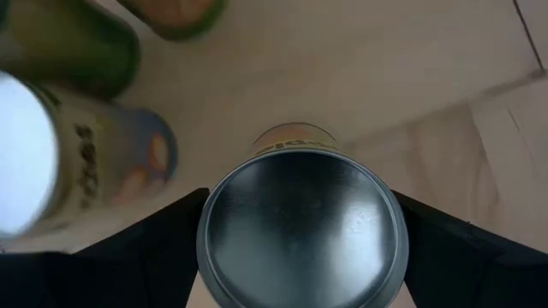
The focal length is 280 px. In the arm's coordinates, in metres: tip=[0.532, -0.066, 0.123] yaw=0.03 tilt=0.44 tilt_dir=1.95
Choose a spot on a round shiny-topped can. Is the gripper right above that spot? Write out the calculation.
Round shiny-topped can: at (303, 243)
Going straight down, the gripper lands at: (301, 205)
Offset right in the picture ≈ 0.002 m
Offset up in the picture ≈ -0.011 m
Picture right, in the arm's axes = (cos(yaw), sin(yaw)) = (cos(0.03), sin(0.03)) = (1.000, 0.030)
Picture up, in the arm's axes = (-sin(yaw), cos(yaw)) = (-0.030, 1.000)
Move = offset right × picture right + offset up × picture up = 0.002 × (1.000, 0.030) + (-0.011) × (-0.030, 1.000) = (0.002, -0.011) m
Target = tip + move = (0.532, -0.066) + (0.002, -0.011) = (0.534, -0.077) m
Length of the move = √(0.002² + (-0.011)²) = 0.011 m
Lined up (within 0.02 m)? 0.011 < 0.02, so yes
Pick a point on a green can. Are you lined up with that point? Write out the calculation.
Green can: at (69, 45)
Going straight down, the gripper lands at: (301, 205)
Offset right in the picture ≈ -0.125 m
Offset up in the picture ≈ 0.081 m
Picture right, in the arm's axes = (cos(yaw), sin(yaw)) = (cos(0.03), sin(0.03)) = (1.000, 0.030)
Picture up, in the arm's axes = (-sin(yaw), cos(yaw)) = (-0.030, 1.000)
Move = offset right × picture right + offset up × picture up = -0.125 × (1.000, 0.030) + 0.081 × (-0.030, 1.000) = (-0.127, 0.077) m
Target = tip + move = (0.532, -0.066) + (-0.127, 0.077) = (0.405, 0.011) m
Length of the move = √((-0.127)² + 0.077²) = 0.149 m
Lined up (within 0.02 m)? 0.149 ≥ 0.02, so no
